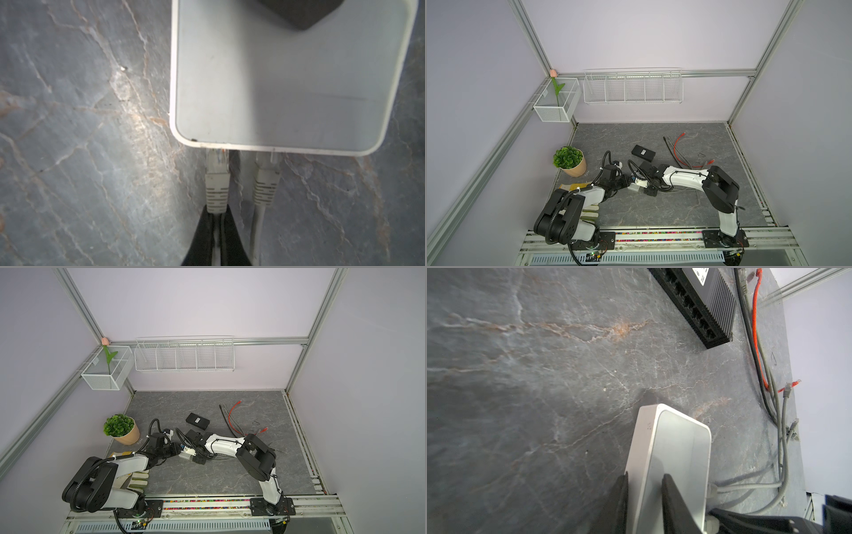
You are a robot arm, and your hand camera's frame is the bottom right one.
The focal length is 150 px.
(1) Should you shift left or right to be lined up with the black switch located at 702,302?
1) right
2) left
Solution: 1
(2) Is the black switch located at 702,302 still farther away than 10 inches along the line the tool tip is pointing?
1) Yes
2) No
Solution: 2
